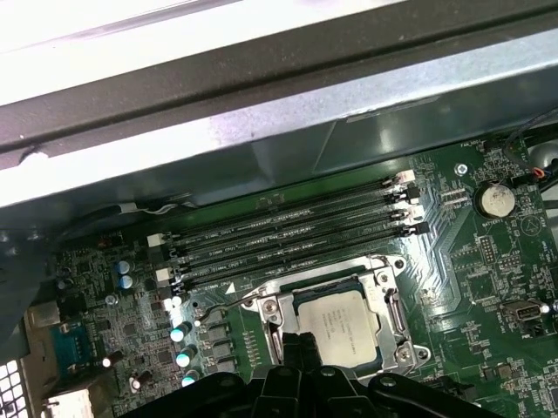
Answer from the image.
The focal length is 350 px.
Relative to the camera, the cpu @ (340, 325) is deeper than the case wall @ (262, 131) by 13.6 cm.
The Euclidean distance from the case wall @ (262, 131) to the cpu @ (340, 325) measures 16.2 cm.
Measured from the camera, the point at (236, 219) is 21.1 cm away.
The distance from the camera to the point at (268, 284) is 20.9 cm.
